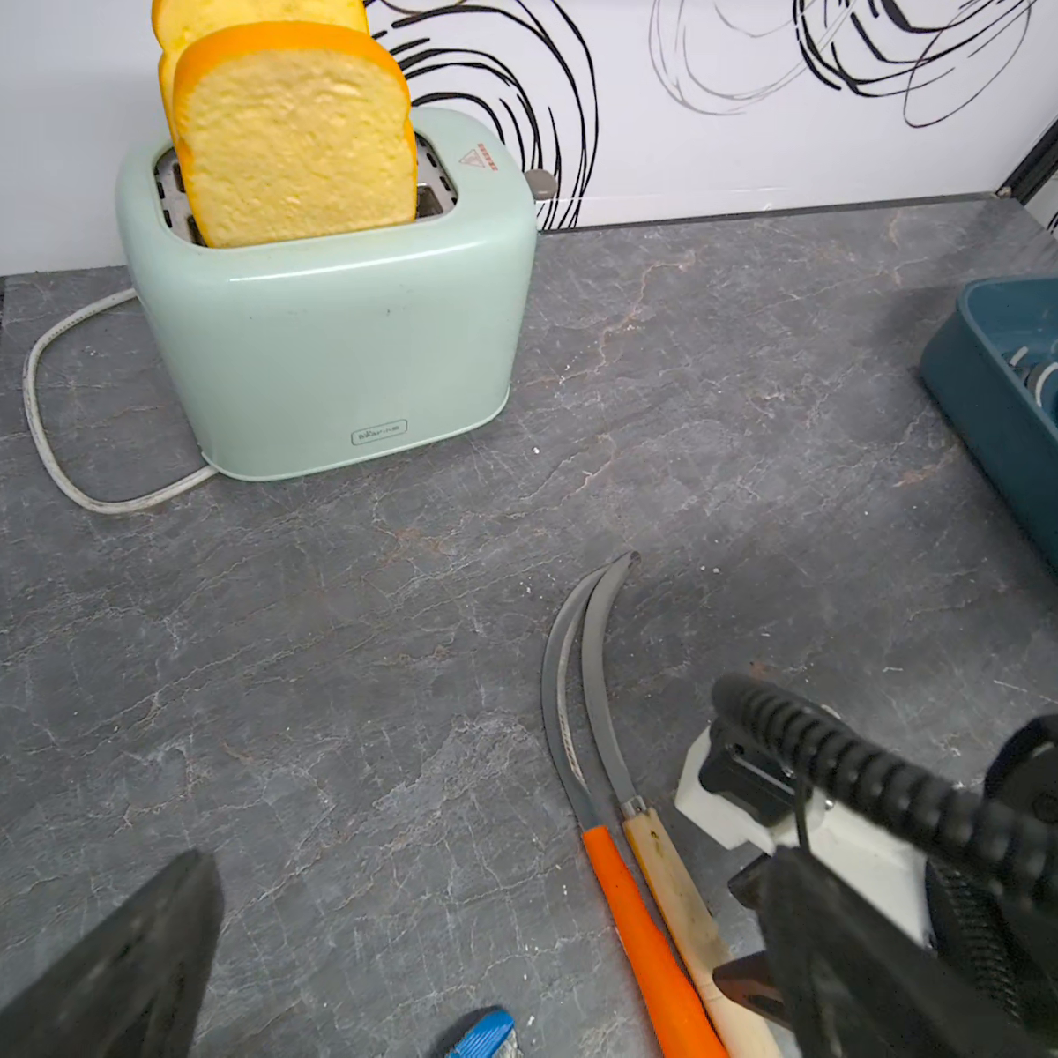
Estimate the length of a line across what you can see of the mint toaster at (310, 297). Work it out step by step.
Real span ≈ 20.8 cm
Endpoints: (146, 317), (530, 272)
Apparent span = √((530 − 146)² + (317 − 272)²) = 387 px
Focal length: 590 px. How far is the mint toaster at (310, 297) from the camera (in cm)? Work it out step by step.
Depth = focal length × real span ÷ apparent span = 590 × 20.8 ÷ 387 = 31.7 cm
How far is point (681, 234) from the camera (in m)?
0.614
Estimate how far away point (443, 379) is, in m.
0.382
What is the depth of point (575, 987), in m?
0.303
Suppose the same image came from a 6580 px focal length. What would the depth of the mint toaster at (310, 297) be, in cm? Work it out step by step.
Depth = focal length × real span ÷ apparent span = 6580 × 20.8 ÷ 387 = 353.7 cm
